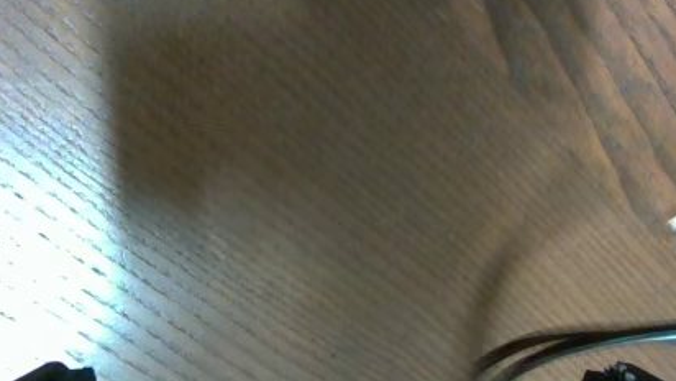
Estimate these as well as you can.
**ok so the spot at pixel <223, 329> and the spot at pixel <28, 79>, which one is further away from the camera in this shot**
The spot at pixel <223, 329>.

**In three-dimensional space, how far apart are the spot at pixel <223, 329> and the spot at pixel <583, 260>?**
140 millimeters.

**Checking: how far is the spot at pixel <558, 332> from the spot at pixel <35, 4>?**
212 millimeters.

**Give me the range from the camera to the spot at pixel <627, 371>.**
87 millimeters.

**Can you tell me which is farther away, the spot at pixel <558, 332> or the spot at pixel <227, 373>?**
The spot at pixel <558, 332>.

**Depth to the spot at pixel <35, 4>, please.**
140 millimeters.

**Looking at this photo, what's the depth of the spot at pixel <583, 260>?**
208 millimeters.

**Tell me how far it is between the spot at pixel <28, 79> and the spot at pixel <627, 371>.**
155 millimeters.

